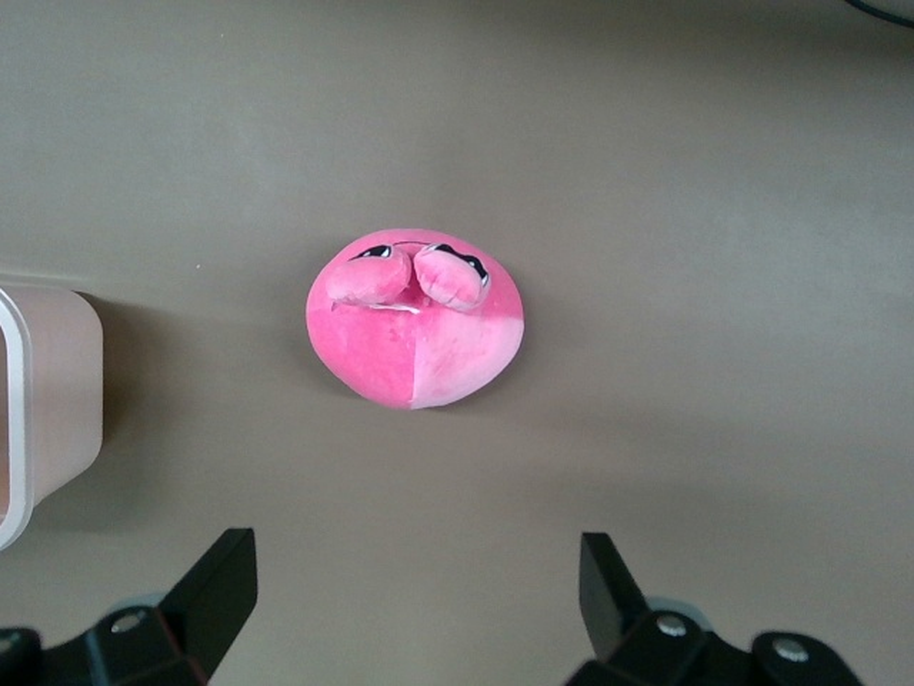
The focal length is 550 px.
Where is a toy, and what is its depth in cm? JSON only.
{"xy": [414, 322], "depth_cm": 41.5}
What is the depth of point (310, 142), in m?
0.531
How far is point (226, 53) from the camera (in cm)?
52.0
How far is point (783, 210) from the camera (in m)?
0.540
